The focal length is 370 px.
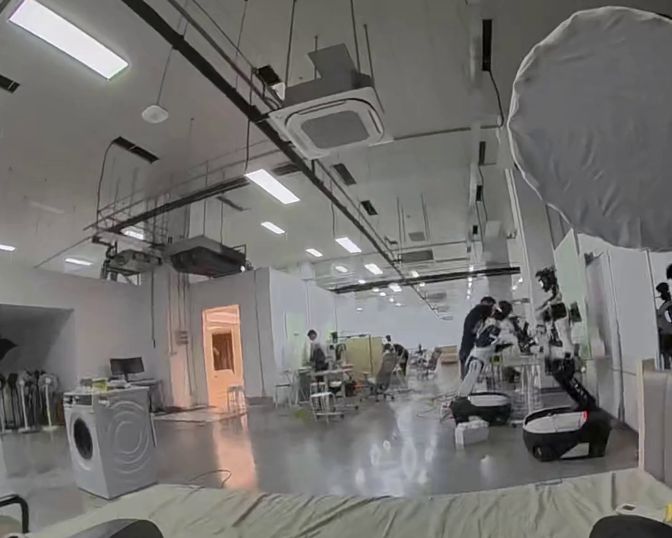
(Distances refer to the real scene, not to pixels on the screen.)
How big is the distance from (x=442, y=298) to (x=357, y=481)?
5696 millimetres

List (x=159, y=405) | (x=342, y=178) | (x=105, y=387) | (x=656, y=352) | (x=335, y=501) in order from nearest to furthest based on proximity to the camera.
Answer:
(x=335, y=501) → (x=656, y=352) → (x=105, y=387) → (x=159, y=405) → (x=342, y=178)

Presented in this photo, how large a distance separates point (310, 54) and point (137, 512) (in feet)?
18.437

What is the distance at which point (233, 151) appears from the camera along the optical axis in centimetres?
700.5

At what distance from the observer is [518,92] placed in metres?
1.048

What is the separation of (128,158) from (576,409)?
8.209 metres

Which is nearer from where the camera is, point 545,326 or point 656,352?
point 656,352

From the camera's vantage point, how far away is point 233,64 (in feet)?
11.527

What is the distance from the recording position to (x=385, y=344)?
287.59 inches

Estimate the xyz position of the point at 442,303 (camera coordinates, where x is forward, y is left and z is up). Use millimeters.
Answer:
(7653, -2271, -702)

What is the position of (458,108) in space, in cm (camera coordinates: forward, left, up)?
(612.4, -210.8, 299.2)

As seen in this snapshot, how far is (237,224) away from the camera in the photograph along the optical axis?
869.7 centimetres

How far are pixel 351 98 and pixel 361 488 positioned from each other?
3.353 metres

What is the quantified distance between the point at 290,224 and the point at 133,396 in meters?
6.812

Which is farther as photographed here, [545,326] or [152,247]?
[152,247]

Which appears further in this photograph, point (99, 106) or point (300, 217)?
point (300, 217)

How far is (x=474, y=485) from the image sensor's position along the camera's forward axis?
2.097 m

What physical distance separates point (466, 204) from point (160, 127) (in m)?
6.696

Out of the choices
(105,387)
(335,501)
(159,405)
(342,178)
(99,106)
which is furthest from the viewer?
(342,178)

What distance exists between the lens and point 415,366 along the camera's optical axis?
720.7 cm

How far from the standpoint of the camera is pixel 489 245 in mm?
7593

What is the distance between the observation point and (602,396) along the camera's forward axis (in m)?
3.108

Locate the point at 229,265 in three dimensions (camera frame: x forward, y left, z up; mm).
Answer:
(8058, 2372, 127)
